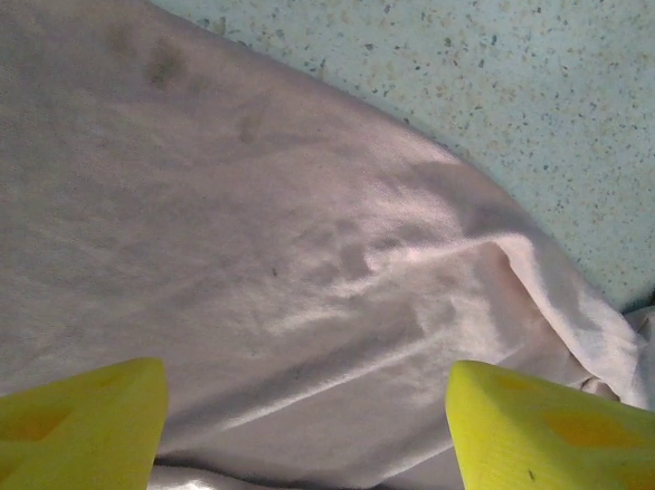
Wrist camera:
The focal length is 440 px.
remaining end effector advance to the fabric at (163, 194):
70 millimetres
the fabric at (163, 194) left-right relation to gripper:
left
